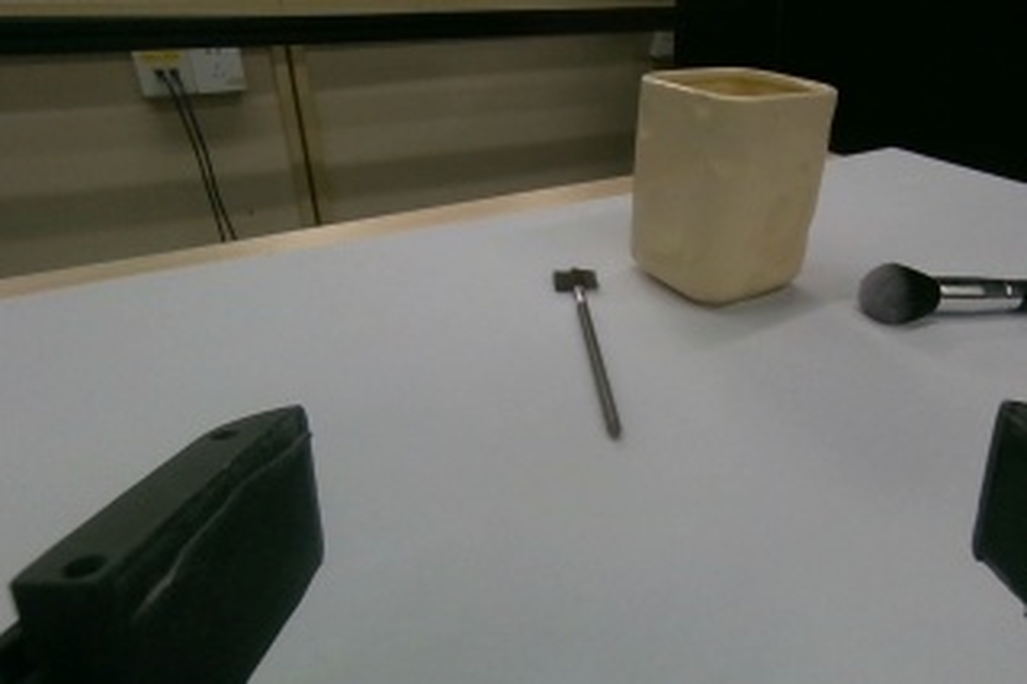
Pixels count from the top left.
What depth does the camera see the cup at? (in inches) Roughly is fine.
13
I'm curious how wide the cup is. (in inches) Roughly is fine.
4
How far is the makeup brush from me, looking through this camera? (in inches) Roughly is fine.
14
